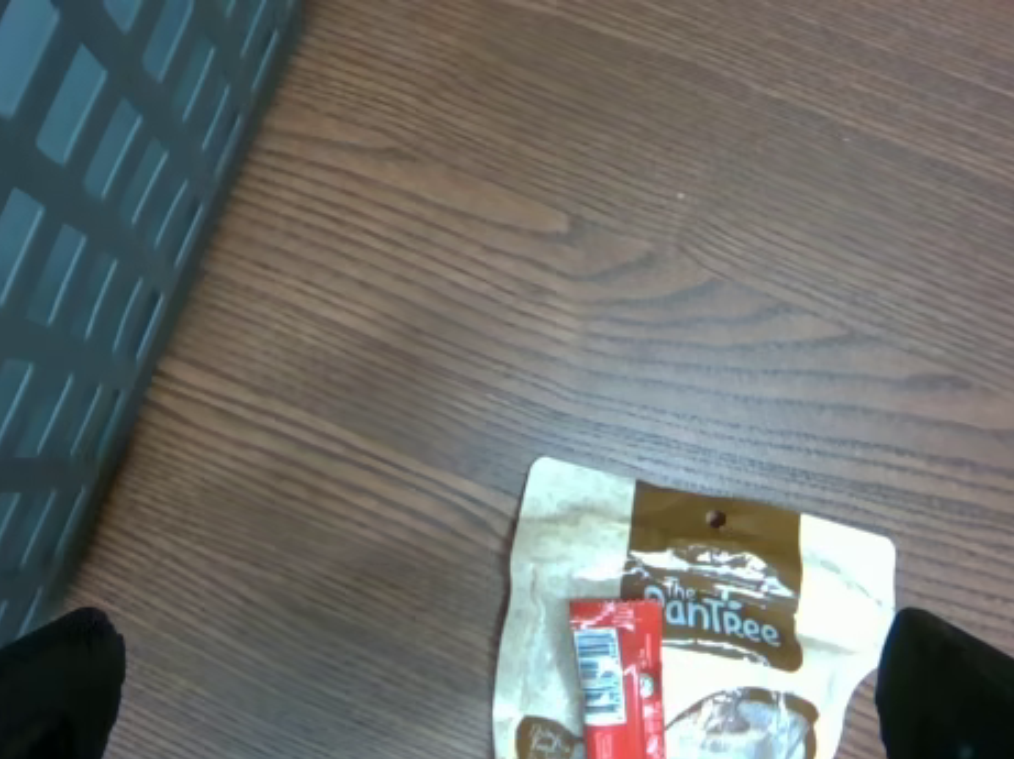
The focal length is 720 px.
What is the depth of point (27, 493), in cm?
21.7
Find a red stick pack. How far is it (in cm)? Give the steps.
Pixel: (614, 625)
Edge pixels: (582, 696), (659, 695)
Size in pixels = √((659 - 582)² + (696 - 695)²) = 77 px
True size ≈ 2.8 cm
Distance = focal length × true size / size in pixels = 720 × 2.8 / 77 = 26.2 cm
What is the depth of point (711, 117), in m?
0.319
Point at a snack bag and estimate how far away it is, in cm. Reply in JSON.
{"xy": [766, 579], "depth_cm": 27.7}
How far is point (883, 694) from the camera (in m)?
0.088
